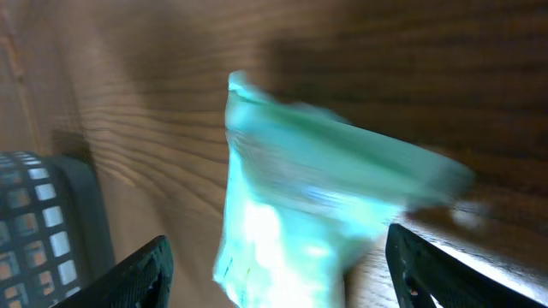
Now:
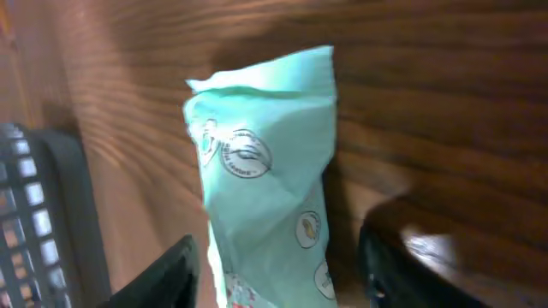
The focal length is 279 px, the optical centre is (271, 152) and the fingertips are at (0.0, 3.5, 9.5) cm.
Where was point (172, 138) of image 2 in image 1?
[186, 154]
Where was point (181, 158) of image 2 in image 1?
[195, 172]
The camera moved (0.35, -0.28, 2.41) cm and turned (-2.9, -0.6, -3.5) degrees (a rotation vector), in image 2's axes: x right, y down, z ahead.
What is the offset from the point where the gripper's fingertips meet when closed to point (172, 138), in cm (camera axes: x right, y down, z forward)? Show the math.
In image 1: (186, 154)
Lens distortion: small
Corrected for the turn = (186, 154) rotated by (2.9, 0.6, 3.5) degrees = (190, 135)
Parallax in x = 190 - 172 = 18 px
Pixels from centre = 190 - 271 = -81 px
Depth = (focal length * move right - pixels from centre * move ahead) / parallax = (279 * 0.35 - (-81) * 2.41) / 18 = (97.65 - (-195.21)) / 18 = 292.86 / 18 = 16.3 cm
Right of the camera = (x - centre x) * depth / focal length = (172 - 271) * 16.3 / 279 = -5.8 cm
Down from the camera = (y - centre y) * depth / focal length = (138 - 152) * 16.3 / 279 = -0.8 cm
From the fingertips = (right, down, depth) - fingertips = (-5.8, -0.8, 16.3) - (0.0, 3.5, 9.5) = (-5.8, -4.3, 6.8) cm
Between the fingers? no
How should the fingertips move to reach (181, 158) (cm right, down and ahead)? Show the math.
In image 1: (195, 172)
Lens distortion: small
Corrected for the turn = (195, 172) rotated by (2.9, 0.6, 3.5) degrees = (198, 153)
Parallax in x = 198 - 181 = 17 px
Pixels from centre = 198 - 271 = -73 px
Depth = (focal length * move right - pixels from centre * move ahead) / parallax = (279 * 0.35 - (-73) * 2.41) / 17 = (97.65 - (-175.93)) / 17 = 273.58 / 17 = 16.1 cm
Right of the camera = (x - centre x) * depth / focal length = (181 - 271) * 16.1 / 279 = -5.2 cm
Down from the camera = (y - centre y) * depth / focal length = (158 - 152) * 16.1 / 279 = 0.3 cm
From the fingertips = (right, down, depth) - fingertips = (-5.2, 0.3, 16.1) - (0.0, 3.5, 9.5) = (-5.2, -3.2, 6.6) cm
Between the fingers? no
